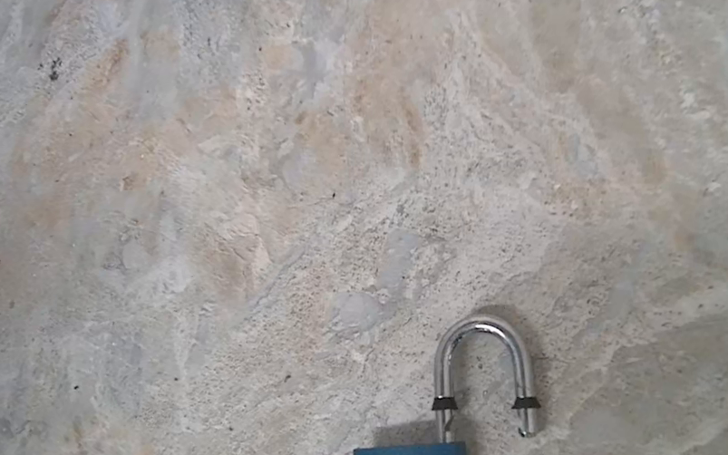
Could you figure out which of pixel (68, 293) and pixel (619, 248) is farther away?
1) pixel (68, 293) 2) pixel (619, 248)
1)
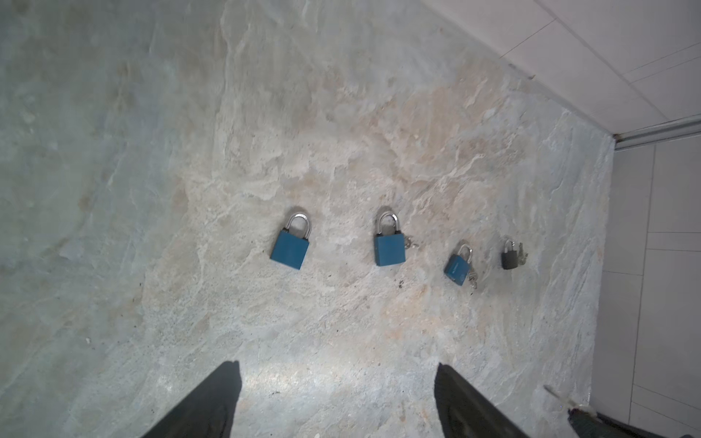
Could you figure out which of pixel (548, 388) and pixel (398, 119) is farther away?
1) pixel (398, 119) 2) pixel (548, 388)
2)
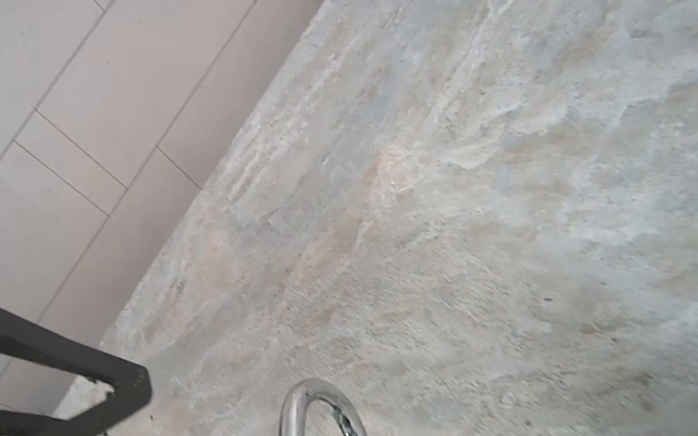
Could you figure out which of pixel (501, 188) and pixel (692, 175) is farther away?
1) pixel (501, 188) 2) pixel (692, 175)
1)
